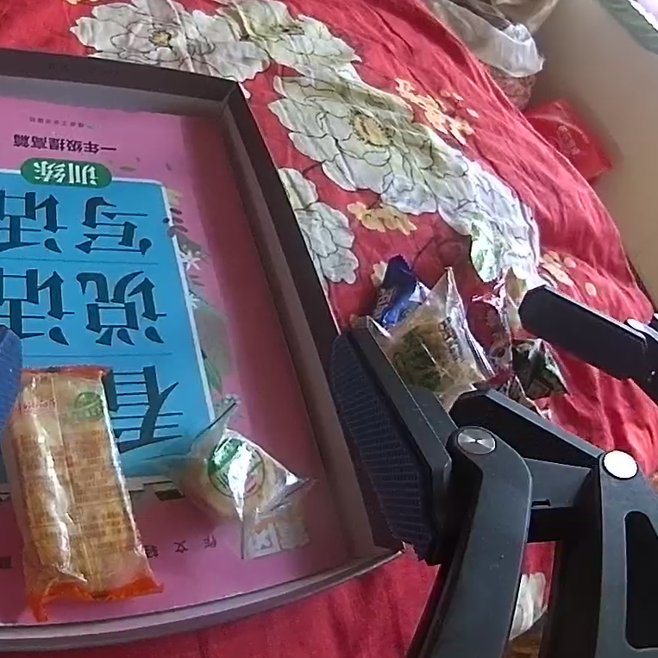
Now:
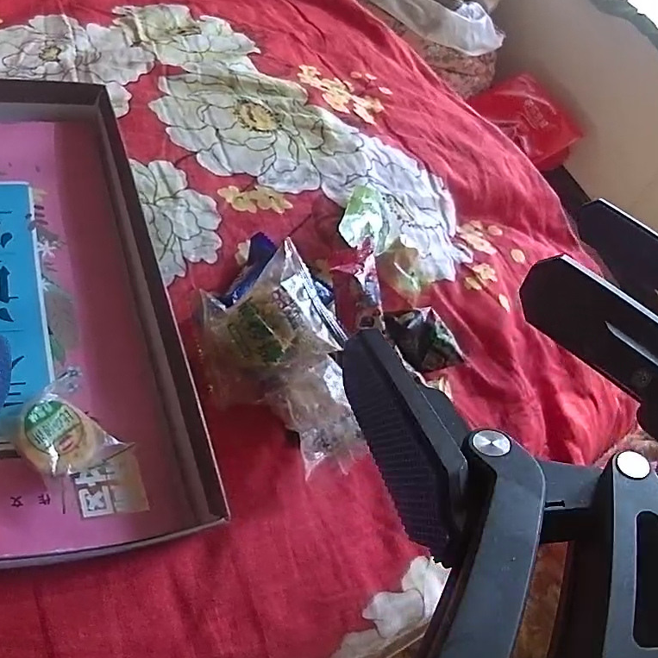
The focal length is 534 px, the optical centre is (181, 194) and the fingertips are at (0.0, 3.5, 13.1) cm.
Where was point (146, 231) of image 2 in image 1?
[303, 247]
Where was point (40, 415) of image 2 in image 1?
[224, 455]
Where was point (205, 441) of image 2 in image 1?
[356, 472]
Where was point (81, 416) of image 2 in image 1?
[261, 453]
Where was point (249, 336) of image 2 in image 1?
[413, 366]
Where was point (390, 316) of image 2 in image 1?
[515, 346]
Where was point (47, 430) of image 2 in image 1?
[232, 473]
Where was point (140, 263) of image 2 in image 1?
[292, 281]
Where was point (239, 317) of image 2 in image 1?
[404, 347]
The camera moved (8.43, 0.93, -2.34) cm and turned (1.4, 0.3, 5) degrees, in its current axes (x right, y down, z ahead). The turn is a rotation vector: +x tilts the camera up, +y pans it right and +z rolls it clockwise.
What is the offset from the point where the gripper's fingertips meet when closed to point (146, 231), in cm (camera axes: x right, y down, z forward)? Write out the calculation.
Match in image 1: (303, 247)
Lens distortion: small
Without the rotation = (303, 247) rotated by (-1.4, -0.3, -5) degrees = (305, 249)
Shift in x = 305 - 146 = 159 px
Pixels from centre = 305 - 181 = 124 px
Depth = (focal length * move right - pixels from centre * move ahead) / shift = (534 * 8.43 - 124 * (-2.34)) / 159 = (4501.62 - (-290.16)) / 159 = 4791.78 / 159 = 30.1 cm
Right of the camera = (x - centre x) * depth / focal length = (146 - 181) * 30.1 / 534 = -2.0 cm
Down from the camera = (y - centre y) * depth / focal length = (231 - 194) * 30.1 / 534 = 2.1 cm
From the fingertips = (right, down, depth) - fingertips = (-2.0, 2.1, 30.1) - (0.0, 3.5, 13.1) = (-2.0, -1.4, 17.0) cm
Would closing now pinch that exact spot? no
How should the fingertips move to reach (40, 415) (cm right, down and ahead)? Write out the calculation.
Match in image 1: (224, 455)
Lens distortion: too large to triangulate
Depth by eye ~ 20.8 cm
Right of the camera ~ -6.0 cm
Down from the camera ~ 9.4 cm
From the fingertips = (right, down, depth) - fingertips = (-6.0, 9.4, 20.8) - (0.0, 3.5, 13.1) = (-6.0, 5.9, 7.7) cm
Would closing now pinch that exact spot? no
